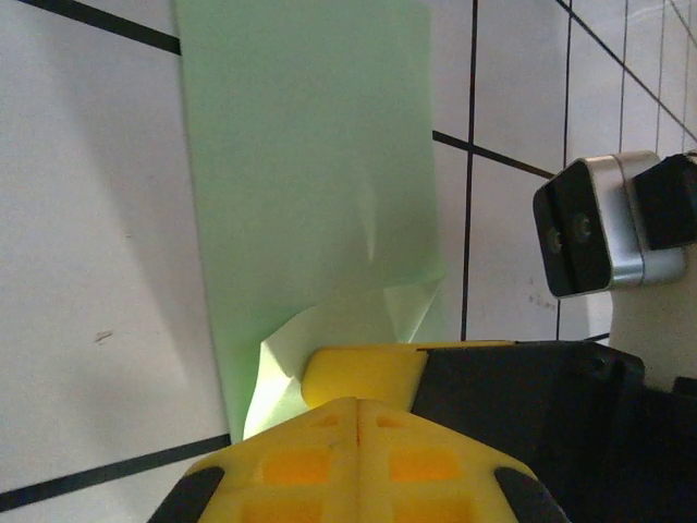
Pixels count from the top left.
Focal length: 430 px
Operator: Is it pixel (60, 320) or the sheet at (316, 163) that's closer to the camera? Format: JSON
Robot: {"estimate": "pixel (60, 320)"}
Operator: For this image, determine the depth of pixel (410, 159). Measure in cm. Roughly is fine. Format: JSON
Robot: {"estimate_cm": 16}
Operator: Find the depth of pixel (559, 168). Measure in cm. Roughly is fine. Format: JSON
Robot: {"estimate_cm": 25}
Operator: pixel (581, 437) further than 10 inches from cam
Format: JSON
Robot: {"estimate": false}
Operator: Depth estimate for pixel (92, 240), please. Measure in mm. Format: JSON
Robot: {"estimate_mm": 93}
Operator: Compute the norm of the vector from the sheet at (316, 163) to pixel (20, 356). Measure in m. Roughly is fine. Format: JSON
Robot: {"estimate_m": 0.09}
